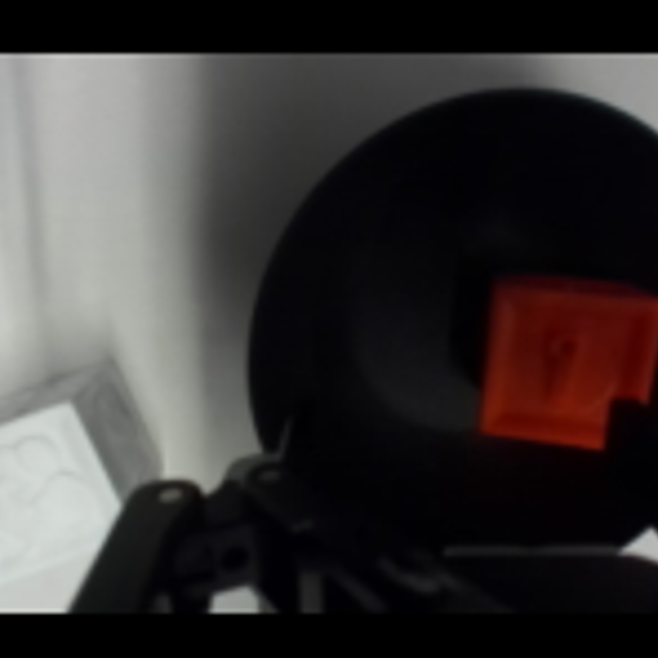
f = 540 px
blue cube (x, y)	blue cube not found
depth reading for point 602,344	0.188 m
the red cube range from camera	0.189 m
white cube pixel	37,477
